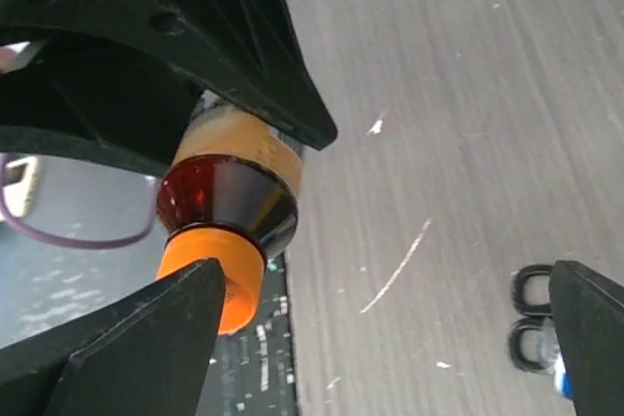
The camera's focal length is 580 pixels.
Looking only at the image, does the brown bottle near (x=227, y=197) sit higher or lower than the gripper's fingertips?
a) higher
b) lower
a

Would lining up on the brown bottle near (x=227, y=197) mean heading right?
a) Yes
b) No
b

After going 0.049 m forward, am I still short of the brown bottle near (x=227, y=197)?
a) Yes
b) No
b

